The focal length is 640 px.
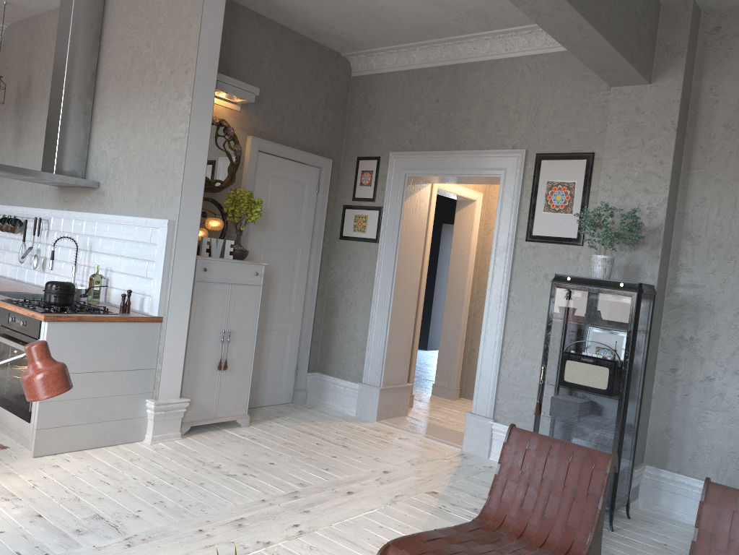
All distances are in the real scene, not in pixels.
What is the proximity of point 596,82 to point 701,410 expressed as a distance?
2.38 metres

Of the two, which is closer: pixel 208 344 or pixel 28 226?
pixel 208 344

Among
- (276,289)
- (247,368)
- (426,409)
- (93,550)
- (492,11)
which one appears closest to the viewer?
(93,550)

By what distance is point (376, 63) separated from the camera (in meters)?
5.91

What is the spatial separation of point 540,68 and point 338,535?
11.9 ft

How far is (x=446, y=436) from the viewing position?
5.39 metres

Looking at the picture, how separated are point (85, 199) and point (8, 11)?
7.54 ft

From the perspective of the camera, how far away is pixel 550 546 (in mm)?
2645

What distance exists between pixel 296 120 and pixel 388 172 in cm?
93

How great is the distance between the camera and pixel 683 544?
368cm

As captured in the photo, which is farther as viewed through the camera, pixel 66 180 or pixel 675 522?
pixel 66 180

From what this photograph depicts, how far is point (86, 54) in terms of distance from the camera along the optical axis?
16.6 feet

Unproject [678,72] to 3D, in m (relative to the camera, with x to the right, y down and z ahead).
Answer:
(1.80, -1.31, 4.09)

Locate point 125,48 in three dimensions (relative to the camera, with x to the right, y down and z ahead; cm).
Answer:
(-207, -175, 489)

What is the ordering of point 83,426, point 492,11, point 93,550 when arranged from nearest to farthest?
point 93,550
point 83,426
point 492,11

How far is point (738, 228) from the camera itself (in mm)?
3998

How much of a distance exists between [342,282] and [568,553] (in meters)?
3.81

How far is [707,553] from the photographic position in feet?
7.82

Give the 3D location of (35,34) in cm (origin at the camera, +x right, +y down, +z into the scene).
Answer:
(-334, -225, 591)

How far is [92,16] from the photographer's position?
506cm

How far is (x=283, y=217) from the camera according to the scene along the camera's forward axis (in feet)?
18.4

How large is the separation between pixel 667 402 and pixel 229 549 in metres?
2.87

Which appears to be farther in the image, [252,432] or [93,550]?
[252,432]
